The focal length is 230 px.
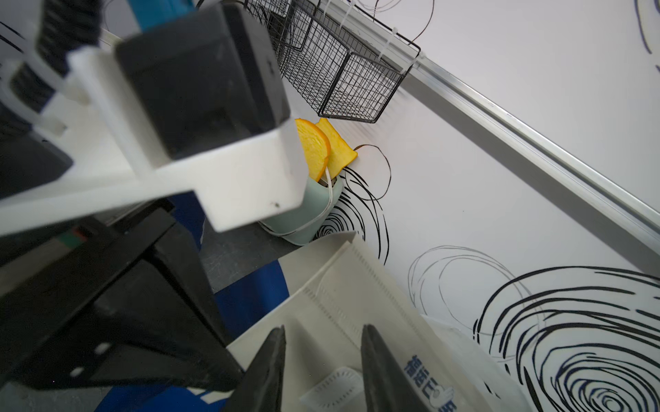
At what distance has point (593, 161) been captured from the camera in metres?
0.282

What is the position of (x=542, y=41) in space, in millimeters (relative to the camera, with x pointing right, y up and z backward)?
(286, 198, -300)

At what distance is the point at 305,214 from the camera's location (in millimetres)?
474

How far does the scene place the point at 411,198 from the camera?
459 mm

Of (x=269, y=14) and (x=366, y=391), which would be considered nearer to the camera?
(x=366, y=391)

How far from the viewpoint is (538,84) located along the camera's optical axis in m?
0.307

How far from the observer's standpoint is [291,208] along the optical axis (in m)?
0.063

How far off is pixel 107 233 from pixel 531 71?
0.460m

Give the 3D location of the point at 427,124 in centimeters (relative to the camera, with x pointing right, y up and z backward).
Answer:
(18.9, 13.6, -41.7)

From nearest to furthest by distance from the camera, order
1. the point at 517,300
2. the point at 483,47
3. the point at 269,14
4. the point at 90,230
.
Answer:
the point at 90,230 < the point at 483,47 < the point at 517,300 < the point at 269,14

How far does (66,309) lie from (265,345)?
0.057 meters

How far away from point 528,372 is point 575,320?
112 millimetres

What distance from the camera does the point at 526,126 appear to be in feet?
0.963

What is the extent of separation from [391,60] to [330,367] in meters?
0.432

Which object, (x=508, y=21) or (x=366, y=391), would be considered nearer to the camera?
(x=366, y=391)

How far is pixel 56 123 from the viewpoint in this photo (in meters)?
0.066

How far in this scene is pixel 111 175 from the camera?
0.204ft

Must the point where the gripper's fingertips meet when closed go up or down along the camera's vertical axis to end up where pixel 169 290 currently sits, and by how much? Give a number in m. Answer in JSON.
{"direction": "up", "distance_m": 0.018}

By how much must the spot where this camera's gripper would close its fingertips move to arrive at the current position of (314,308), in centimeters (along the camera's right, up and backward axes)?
(-0.5, 0.5, -1.5)

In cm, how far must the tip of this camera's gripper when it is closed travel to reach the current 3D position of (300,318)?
1.9

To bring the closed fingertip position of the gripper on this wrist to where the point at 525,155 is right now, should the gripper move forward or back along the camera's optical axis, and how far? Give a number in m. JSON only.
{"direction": "forward", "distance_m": 0.203}

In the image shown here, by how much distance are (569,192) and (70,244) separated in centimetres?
47.3

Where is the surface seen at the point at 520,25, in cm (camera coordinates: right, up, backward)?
(26.8, 22.7, -31.2)

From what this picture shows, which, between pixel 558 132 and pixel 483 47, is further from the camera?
pixel 483 47

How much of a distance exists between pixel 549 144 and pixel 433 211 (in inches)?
7.31

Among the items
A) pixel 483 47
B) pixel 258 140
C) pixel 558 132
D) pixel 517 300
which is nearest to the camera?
pixel 258 140

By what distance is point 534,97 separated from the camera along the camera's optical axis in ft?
1.019
